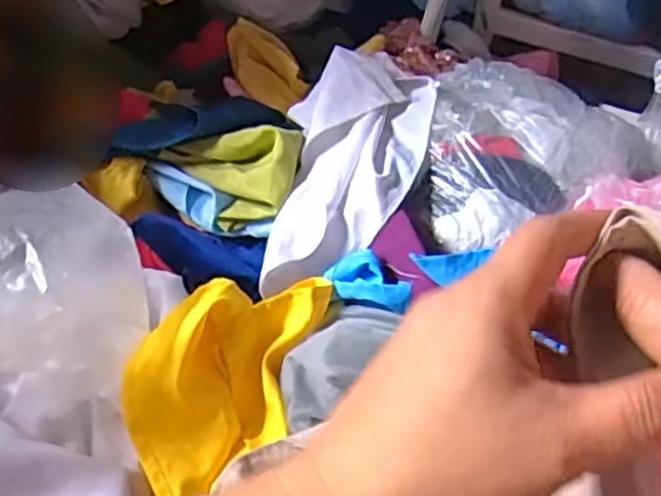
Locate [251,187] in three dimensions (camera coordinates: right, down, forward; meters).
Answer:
(-0.089, -0.067, 0.815)

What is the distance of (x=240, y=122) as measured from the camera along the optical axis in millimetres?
891

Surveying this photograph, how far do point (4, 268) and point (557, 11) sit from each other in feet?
3.504

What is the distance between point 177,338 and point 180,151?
11.40 inches

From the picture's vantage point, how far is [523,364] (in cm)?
22.0

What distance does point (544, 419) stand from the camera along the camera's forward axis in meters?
0.207

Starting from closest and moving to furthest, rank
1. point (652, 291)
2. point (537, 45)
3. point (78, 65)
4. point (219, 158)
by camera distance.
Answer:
point (652, 291) → point (219, 158) → point (78, 65) → point (537, 45)

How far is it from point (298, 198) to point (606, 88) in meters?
0.777

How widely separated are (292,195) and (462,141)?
205 millimetres

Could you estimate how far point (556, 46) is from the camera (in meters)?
1.324

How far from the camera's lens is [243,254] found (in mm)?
794

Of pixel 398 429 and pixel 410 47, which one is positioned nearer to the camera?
pixel 398 429

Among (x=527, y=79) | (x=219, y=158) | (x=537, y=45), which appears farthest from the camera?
(x=537, y=45)

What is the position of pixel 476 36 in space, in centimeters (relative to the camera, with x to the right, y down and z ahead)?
(26.5, -38.4, 132.9)

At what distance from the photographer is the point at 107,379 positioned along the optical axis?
2.164 ft

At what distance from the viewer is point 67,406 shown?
25.47 inches

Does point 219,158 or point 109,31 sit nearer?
point 219,158

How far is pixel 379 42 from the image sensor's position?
1077 mm

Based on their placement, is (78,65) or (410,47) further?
(78,65)

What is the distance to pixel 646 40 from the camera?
1.236m

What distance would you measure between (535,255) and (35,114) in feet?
3.599

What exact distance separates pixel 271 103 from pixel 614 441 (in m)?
0.894

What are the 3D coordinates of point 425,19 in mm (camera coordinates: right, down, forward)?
(141, -340, 1087)
